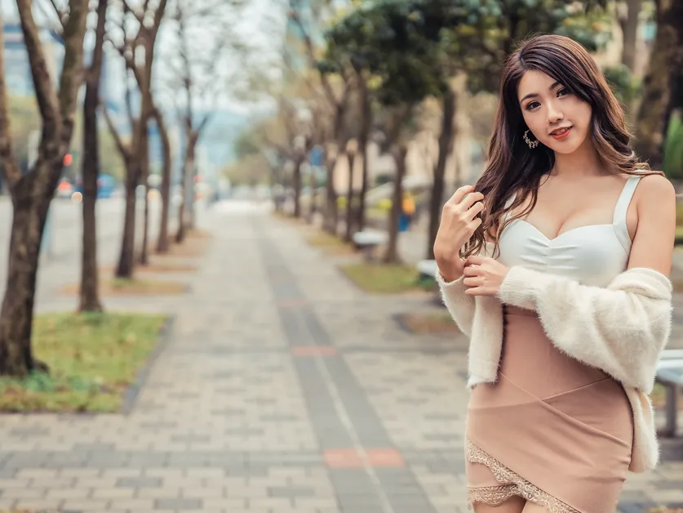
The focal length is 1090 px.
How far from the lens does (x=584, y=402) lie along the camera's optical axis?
8.42ft

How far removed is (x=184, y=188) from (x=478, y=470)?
1255 inches

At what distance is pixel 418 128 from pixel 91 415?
30.7m

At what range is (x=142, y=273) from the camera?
828 inches

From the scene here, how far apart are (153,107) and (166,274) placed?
10.7 feet

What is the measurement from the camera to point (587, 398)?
8.42 feet

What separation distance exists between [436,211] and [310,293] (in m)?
2.54

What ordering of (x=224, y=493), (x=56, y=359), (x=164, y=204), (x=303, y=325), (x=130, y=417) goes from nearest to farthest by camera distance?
(x=224, y=493)
(x=130, y=417)
(x=56, y=359)
(x=303, y=325)
(x=164, y=204)

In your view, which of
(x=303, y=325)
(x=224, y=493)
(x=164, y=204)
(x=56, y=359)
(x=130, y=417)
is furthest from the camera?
(x=164, y=204)

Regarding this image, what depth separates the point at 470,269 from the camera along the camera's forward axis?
2598mm

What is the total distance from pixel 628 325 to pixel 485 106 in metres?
36.1

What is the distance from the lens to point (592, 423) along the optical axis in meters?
2.56

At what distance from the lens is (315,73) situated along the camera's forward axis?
3468 cm

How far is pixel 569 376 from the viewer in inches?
101

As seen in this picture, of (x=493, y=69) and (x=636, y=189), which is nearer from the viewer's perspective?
(x=636, y=189)

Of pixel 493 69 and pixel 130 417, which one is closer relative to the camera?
pixel 130 417

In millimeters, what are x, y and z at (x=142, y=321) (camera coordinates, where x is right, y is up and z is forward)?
(-2344, -764, 12894)

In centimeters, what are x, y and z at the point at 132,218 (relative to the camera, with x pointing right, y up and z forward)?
(-341, 62, 1789)

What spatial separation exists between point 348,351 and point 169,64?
69.0 ft

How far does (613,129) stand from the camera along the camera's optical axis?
2.64 metres

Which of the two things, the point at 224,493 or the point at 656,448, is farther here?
the point at 224,493

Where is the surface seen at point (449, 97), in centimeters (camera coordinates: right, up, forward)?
(165, 243, 1678)

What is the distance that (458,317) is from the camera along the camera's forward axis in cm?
281
